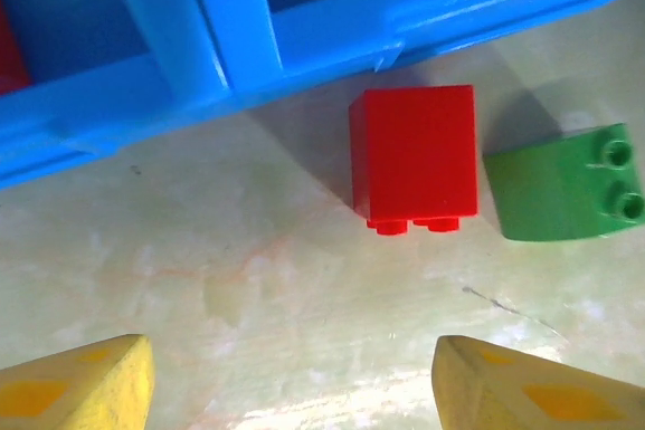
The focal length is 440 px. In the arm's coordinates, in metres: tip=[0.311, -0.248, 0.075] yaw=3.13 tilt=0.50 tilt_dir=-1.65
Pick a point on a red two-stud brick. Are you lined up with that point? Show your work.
Red two-stud brick: at (413, 136)
Going straight down, the gripper lands at: (287, 274)
Offset right in the picture ~ 0.034 m
Offset up in the picture ~ 0.046 m
Picture right, in the arm's axes = (cos(yaw), sin(yaw)) = (cos(3.13), sin(3.13)) = (-1.000, 0.012)
Picture up, in the arm's axes = (-sin(yaw), cos(yaw)) = (-0.012, -1.000)
Move = offset right * picture right + offset up * picture up = 0.034 * (-1.000, 0.012) + 0.046 * (-0.012, -1.000) = (-0.035, -0.046) m
Target = tip + move = (0.311, -0.248) + (-0.035, -0.046) = (0.276, -0.294) m
Length of the move = sqrt((-0.035)**2 + (-0.046)**2) = 0.058 m
Lined up (within 0.02 m)? 0.058 >= 0.02, so no
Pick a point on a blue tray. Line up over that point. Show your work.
Blue tray: at (154, 30)
Going straight down, the gripper lands at: (287, 274)
Offset right in the picture ~ -0.027 m
Offset up in the picture ~ 0.060 m
Picture right, in the arm's axes = (cos(yaw), sin(yaw)) = (cos(3.13), sin(3.13)) = (-1.000, 0.012)
Picture up, in the arm's axes = (-sin(yaw), cos(yaw)) = (-0.012, -1.000)
Move = offset right * picture right + offset up * picture up = -0.027 * (-1.000, 0.012) + 0.060 * (-0.012, -1.000) = (0.026, -0.060) m
Target = tip + move = (0.311, -0.248) + (0.026, -0.060) = (0.337, -0.308) m
Length of the move = sqrt(0.026**2 + (-0.060)**2) = 0.065 m
Already lined up (within 0.02 m)? 0.065 >= 0.02, so no
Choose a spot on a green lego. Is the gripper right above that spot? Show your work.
Green lego: at (567, 188)
Going straight down, the gripper lands at: (287, 274)
Offset right in the picture ~ 0.085 m
Offset up in the picture ~ 0.032 m
Picture right, in the arm's axes = (cos(yaw), sin(yaw)) = (cos(3.13), sin(3.13)) = (-1.000, 0.012)
Picture up, in the arm's axes = (-sin(yaw), cos(yaw)) = (-0.012, -1.000)
Move = offset right * picture right + offset up * picture up = 0.085 * (-1.000, 0.012) + 0.032 * (-0.012, -1.000) = (-0.085, -0.031) m
Target = tip + move = (0.311, -0.248) + (-0.085, -0.031) = (0.226, -0.279) m
Length of the move = sqrt((-0.085)**2 + (-0.031)**2) = 0.090 m
Lined up (within 0.02 m)? 0.090 >= 0.02, so no
